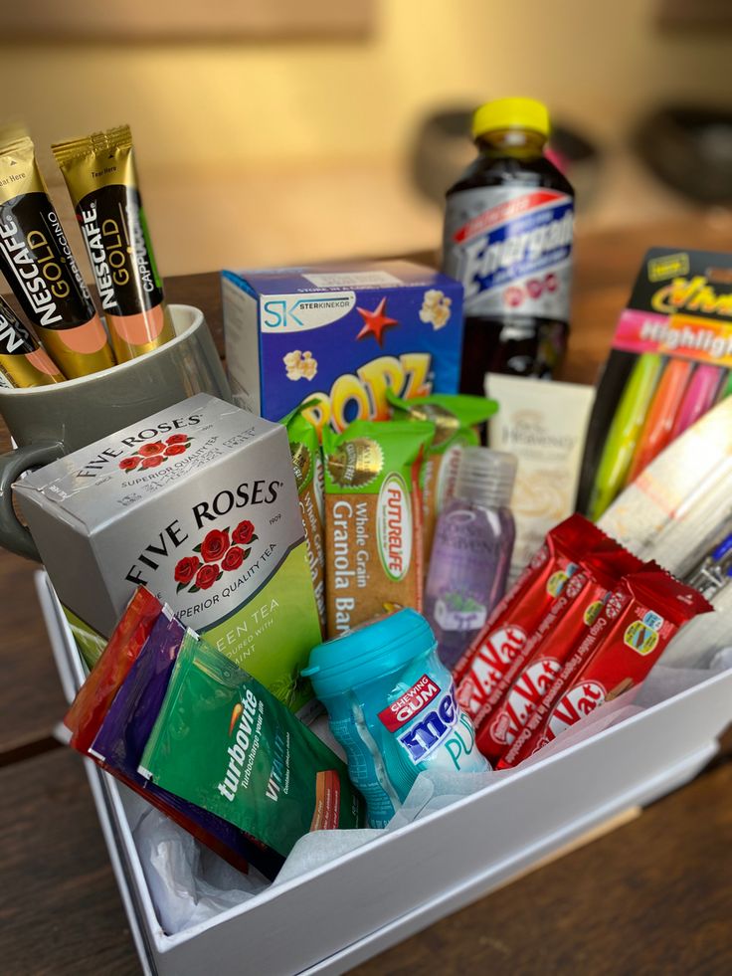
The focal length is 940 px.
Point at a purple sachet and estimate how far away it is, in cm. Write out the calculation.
Position in the image: (136, 733)
Edges: (128, 674), (240, 869)
Span in the image = sqrt((240 - 128)^2 + (869 - 674)^2) = 225 px
True span: about 9.0 cm
Depth = focal length * true span / span in the image = 940 * 9.0 / 225 = 37.6 cm
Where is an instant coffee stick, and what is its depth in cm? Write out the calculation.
Position in the image: (117, 239)
Edges: (91, 135), (143, 352)
Span in the image = sqrt((143 - 91)^2 + (352 - 135)^2) = 223 px
True span: about 10.5 cm
Depth = focal length * true span / span in the image = 940 * 10.5 / 223 = 44.3 cm
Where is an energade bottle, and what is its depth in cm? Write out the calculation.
Position in the image: (510, 246)
Edges: (510, 98), (510, 371)
Span in the image = 371 - 98 = 273 px
True span: about 16.8 cm
Depth = focal length * true span / span in the image = 940 * 16.8 / 273 = 57.8 cm
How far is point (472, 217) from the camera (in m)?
0.57
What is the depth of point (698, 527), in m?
0.54
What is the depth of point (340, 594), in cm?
50.7
